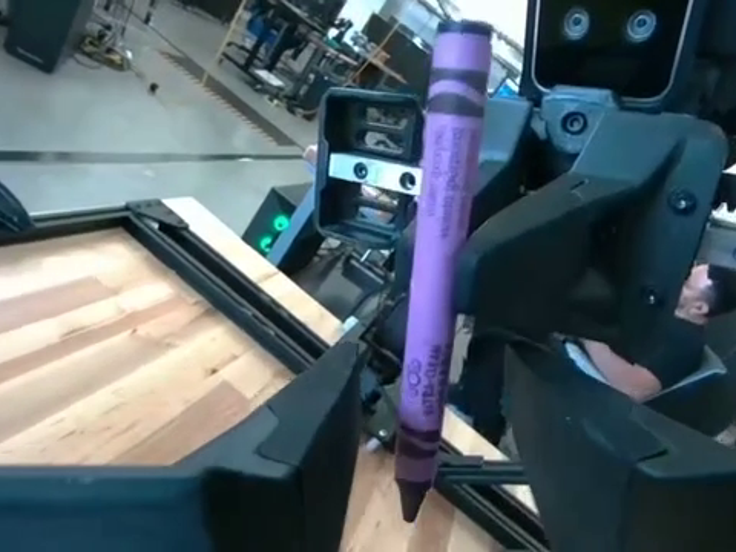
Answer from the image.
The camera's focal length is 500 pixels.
Q: Nearer to camera: the point at (588, 284), or the purple crayon located at (434, 230)? Reply in plain English.
A: Between the point at (588, 284) and the purple crayon located at (434, 230), the lens is nearest to the purple crayon located at (434, 230).
Q: Of the point at (427, 469) and the point at (216, 262), which lies nearer to the camera? Reply in plain English.
A: Checking the point at (427, 469) against the point at (216, 262), the one with less depth is the point at (427, 469).
Q: Less than 21 centimeters between the lens and the point at (8, 454)? True or false?
A: False.
Q: Checking: how far is the point at (552, 29) from my camera right now? Reply in plain English.
A: The point at (552, 29) is at a depth of 15.7 centimeters.
Q: If I'm looking through this camera, how far away is the point at (451, 167)? Reply in plain English.
A: From the viewpoint of this photo, the point at (451, 167) is 7.9 centimeters away.
Q: What's the camera depth reading for the point at (6, 244)? Reply in plain English.
A: Measured from the camera, the point at (6, 244) is 50.6 centimeters away.
